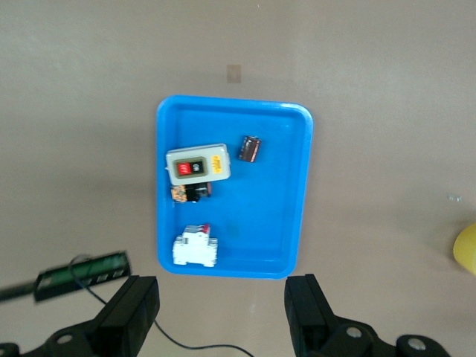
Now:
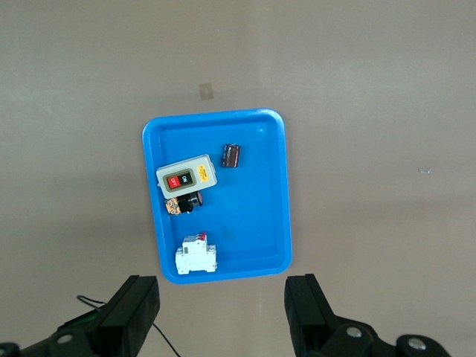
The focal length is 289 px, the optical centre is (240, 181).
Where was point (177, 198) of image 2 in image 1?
[185, 186]
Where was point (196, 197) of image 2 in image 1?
[205, 187]
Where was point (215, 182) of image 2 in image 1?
[228, 175]
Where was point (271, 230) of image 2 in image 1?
[278, 233]
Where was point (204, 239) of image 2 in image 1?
[207, 232]
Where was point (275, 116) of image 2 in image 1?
[305, 114]
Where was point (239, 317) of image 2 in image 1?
[230, 314]
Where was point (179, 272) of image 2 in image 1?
[175, 262]
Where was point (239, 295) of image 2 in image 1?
[233, 292]
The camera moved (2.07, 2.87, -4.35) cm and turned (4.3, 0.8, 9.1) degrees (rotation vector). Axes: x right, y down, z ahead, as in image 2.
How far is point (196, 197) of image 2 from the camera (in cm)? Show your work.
In image 1: (205, 187)
Lens distortion: small
Corrected for the turn = (205, 187) rotated by (-4.3, -0.8, -9.1) degrees = (204, 215)
Shift in y = 215 - 197 = 18 px
Pixels from centre = 215 - 181 = 34 px
Depth = (focal length · move down - pixels from centre · move ahead) / shift = (289 · 2.87 - 34 · (-4.35)) / 18 = (829.43 - (-147.9)) / 18 = 977.33 / 18 = 54.3 cm
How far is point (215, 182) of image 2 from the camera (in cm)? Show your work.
In image 1: (228, 175)
Lens distortion: small
Corrected for the turn = (228, 175) rotated by (-4.3, -0.8, -9.1) degrees = (225, 199)
Shift in y = 199 - 182 = 17 px
Pixels from centre = 199 - 181 = 18 px
Depth = (focal length · move down - pixels from centre · move ahead) / shift = (289 · 2.87 - 18 · (-4.35)) / 17 = (829.43 - (-78.3)) / 17 = 907.73 / 17 = 53.4 cm
